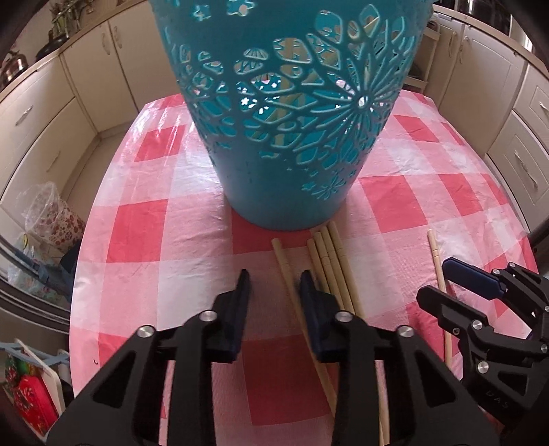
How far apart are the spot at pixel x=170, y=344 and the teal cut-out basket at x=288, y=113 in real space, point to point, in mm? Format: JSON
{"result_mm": 95}
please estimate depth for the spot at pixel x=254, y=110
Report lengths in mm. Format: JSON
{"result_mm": 65}
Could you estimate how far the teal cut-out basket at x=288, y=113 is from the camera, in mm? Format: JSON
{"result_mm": 64}
